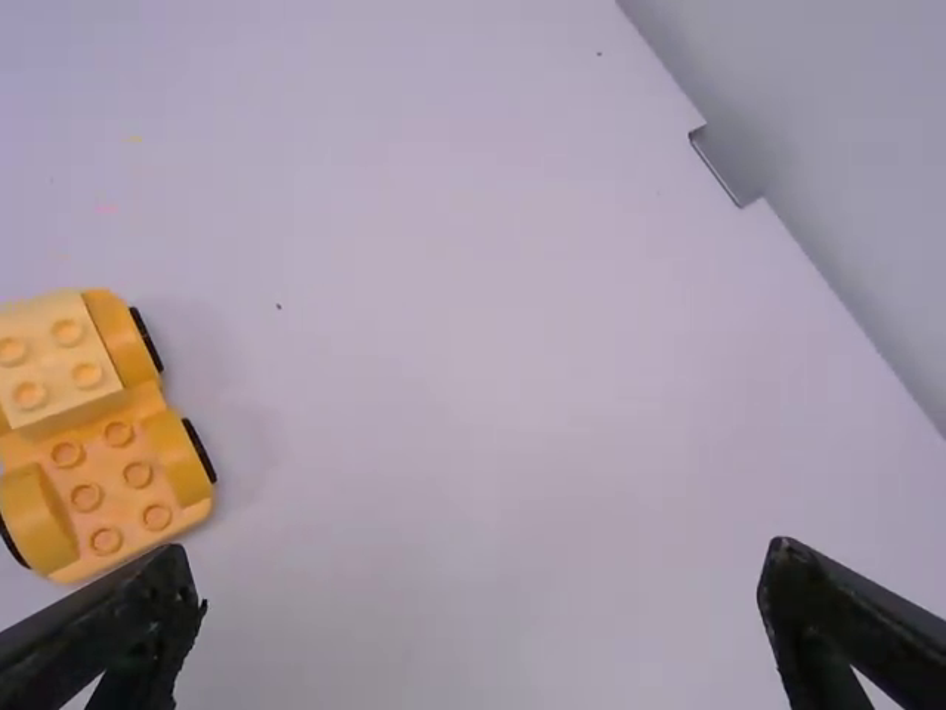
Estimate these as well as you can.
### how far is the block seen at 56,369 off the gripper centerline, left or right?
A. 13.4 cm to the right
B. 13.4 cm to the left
B.

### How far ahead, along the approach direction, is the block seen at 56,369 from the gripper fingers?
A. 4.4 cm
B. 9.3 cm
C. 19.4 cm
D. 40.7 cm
B.

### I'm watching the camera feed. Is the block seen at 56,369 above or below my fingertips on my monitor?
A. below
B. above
B.

